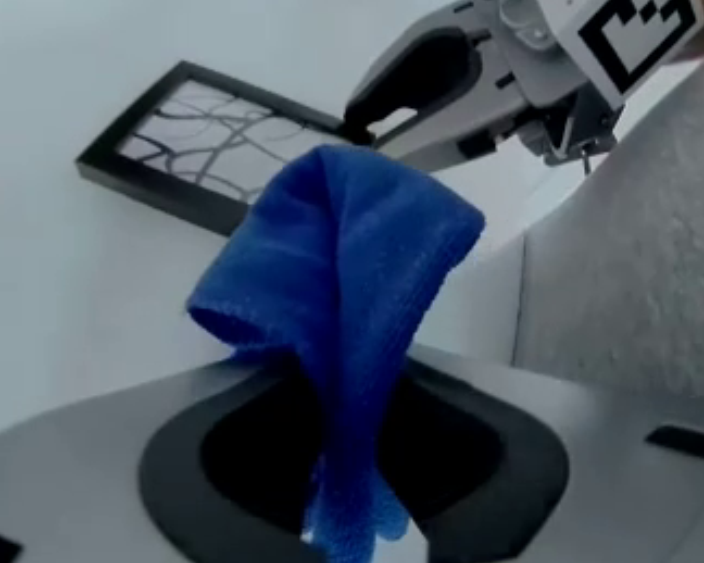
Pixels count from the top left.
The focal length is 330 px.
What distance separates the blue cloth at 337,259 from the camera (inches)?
4 in.

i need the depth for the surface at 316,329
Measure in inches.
4 in.

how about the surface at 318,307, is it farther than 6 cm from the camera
Yes.

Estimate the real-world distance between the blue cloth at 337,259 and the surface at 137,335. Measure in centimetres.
9 cm.

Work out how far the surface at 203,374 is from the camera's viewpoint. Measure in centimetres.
8 cm.

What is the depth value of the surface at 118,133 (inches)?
5 in.

